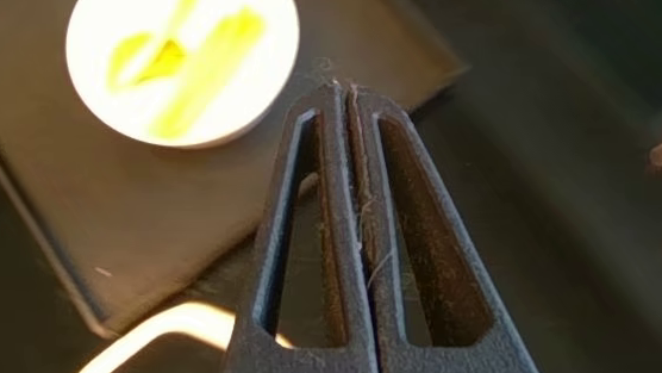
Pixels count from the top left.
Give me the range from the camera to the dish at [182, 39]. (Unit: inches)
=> 17.6 inches
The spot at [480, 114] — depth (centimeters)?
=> 44.5 centimeters
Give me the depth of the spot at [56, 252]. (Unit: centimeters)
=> 42.0 centimeters
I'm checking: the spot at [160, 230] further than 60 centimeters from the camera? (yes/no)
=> no
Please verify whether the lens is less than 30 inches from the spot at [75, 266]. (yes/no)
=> yes
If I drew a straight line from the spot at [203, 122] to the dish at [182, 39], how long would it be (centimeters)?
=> 5.4 centimeters
